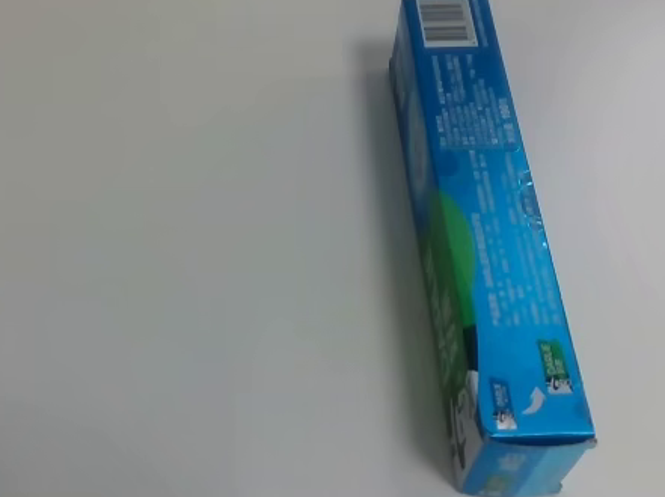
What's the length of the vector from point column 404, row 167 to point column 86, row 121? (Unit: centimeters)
16.3
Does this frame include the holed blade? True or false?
false
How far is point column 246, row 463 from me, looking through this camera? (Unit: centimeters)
37.3
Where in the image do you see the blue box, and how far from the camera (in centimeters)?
column 483, row 235, 37.9 centimetres
